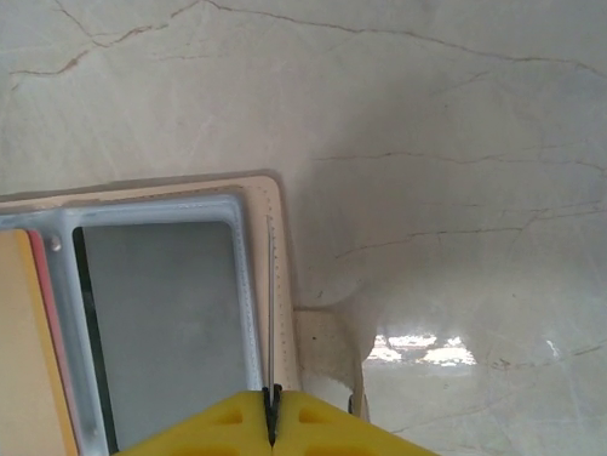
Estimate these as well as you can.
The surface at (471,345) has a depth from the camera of 0.140 m.
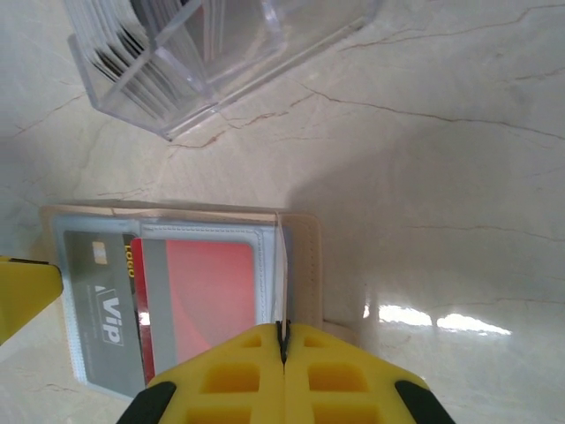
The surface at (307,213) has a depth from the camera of 0.129 m.
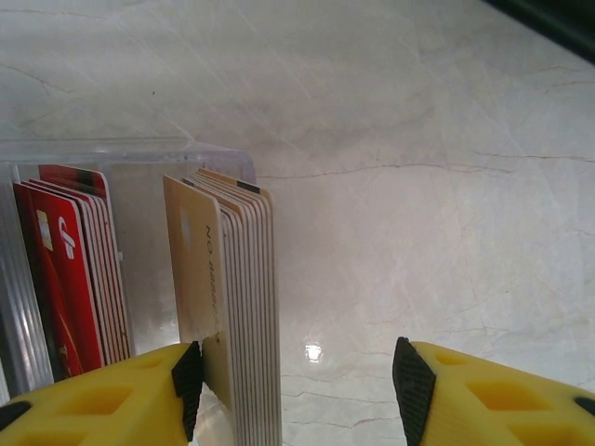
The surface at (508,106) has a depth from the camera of 0.151 m.
